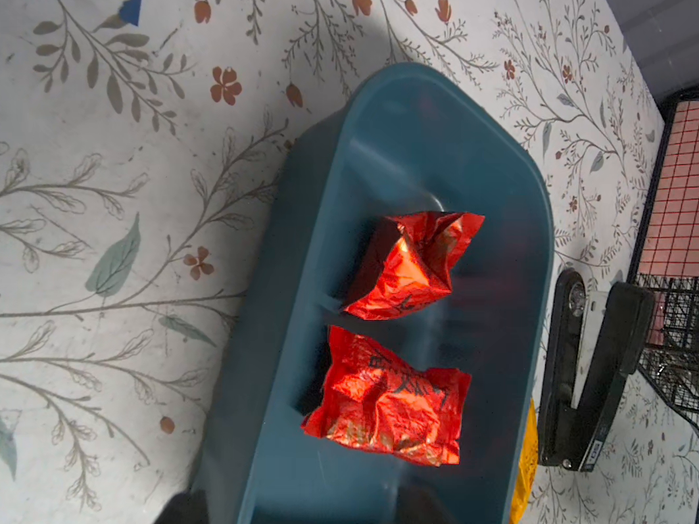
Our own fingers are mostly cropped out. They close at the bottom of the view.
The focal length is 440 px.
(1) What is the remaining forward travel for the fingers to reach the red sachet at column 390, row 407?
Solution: 0.108 m
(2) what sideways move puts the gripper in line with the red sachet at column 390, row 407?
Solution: Right by 0.049 m
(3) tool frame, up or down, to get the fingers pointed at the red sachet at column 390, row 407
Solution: Down
